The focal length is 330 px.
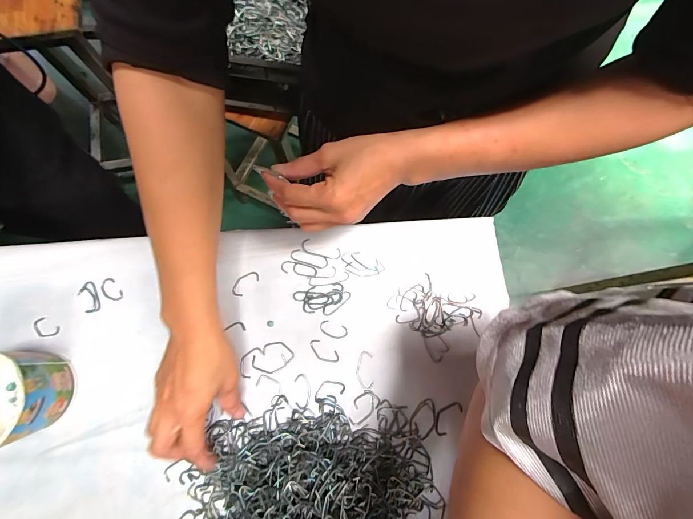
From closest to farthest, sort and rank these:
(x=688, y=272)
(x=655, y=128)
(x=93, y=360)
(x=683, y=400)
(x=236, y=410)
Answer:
(x=683, y=400), (x=655, y=128), (x=236, y=410), (x=93, y=360), (x=688, y=272)

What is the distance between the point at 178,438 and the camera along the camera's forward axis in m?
0.295

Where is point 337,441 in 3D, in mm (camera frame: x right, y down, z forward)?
(-10, 192, 346)

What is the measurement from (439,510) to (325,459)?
0.136 metres

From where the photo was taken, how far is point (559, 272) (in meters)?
1.140

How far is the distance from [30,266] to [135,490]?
0.284 meters

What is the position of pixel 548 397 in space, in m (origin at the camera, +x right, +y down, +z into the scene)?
(0.077, 0.053, 0.126)

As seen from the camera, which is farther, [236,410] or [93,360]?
[93,360]

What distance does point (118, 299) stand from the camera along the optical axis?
15.00 inches

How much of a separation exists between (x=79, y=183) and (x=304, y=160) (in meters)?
0.447

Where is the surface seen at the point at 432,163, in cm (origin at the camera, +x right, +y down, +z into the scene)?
(7.3, -8.1, 27.8)

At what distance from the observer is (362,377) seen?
1.209ft

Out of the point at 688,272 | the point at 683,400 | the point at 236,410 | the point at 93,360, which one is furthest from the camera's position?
the point at 688,272

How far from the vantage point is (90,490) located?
0.342 m

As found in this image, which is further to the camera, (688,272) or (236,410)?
(688,272)

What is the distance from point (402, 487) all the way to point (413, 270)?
0.231 m

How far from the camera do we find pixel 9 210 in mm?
478

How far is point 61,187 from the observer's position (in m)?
0.500

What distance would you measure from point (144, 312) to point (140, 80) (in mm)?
251

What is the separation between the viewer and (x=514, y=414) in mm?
138

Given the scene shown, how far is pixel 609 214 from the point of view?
120.9 cm

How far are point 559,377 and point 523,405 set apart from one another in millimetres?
20

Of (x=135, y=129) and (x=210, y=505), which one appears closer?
(x=135, y=129)
